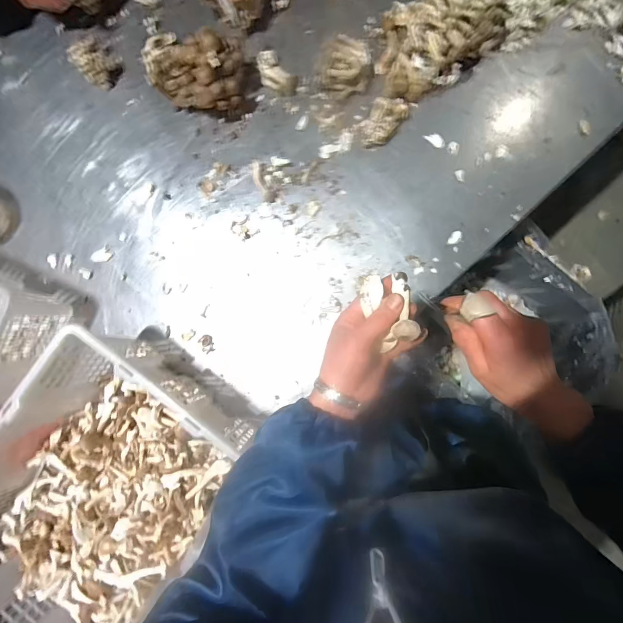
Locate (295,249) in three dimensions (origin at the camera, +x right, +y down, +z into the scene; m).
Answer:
(-0.030, -0.113, 0.649)

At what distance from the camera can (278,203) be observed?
0.655 meters

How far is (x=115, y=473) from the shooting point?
1.964 ft

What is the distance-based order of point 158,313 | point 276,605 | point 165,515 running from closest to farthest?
point 276,605, point 165,515, point 158,313

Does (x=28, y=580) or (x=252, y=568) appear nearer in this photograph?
(x=252, y=568)

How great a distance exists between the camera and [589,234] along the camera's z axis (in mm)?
1291

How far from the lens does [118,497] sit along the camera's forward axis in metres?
0.601

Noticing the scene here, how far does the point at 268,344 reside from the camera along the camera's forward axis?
0.653 metres

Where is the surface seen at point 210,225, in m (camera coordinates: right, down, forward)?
(-0.190, -0.162, 0.671)

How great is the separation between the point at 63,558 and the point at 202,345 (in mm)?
443

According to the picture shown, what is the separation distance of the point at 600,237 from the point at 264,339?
52.67 inches

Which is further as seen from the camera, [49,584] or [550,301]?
[550,301]

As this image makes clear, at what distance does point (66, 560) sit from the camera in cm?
62.8

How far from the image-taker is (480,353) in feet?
1.089

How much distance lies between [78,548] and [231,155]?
2.454 feet

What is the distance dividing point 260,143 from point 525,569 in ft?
2.261

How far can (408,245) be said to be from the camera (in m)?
0.625

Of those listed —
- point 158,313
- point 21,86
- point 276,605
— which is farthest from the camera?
point 21,86

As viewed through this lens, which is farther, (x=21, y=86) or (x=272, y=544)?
(x=21, y=86)

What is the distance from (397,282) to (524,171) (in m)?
0.442

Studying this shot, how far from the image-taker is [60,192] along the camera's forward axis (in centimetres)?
71.5

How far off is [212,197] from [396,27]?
1.496 feet

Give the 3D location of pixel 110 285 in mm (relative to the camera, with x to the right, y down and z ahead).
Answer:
(-388, -50, 687)
